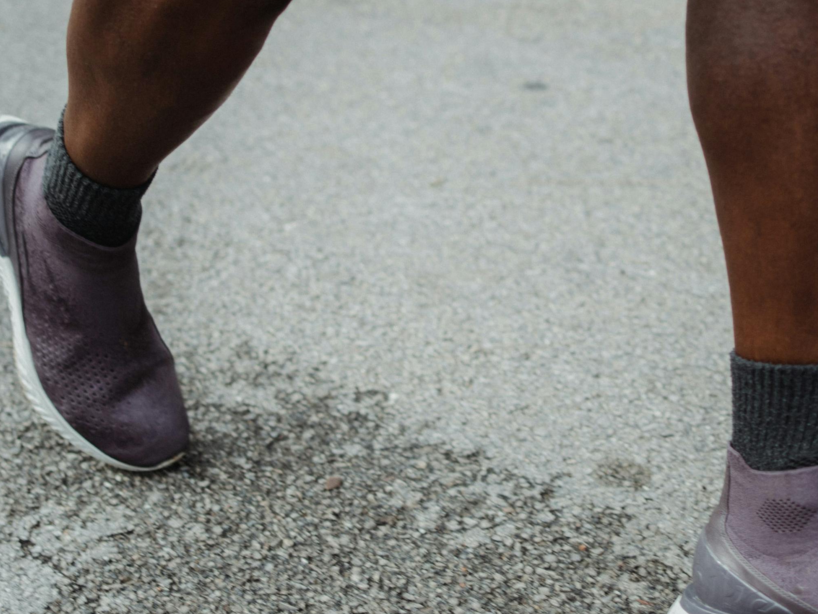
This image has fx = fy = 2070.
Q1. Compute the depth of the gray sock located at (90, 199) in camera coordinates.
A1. 1.4 m

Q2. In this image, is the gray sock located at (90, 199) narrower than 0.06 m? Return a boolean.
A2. false

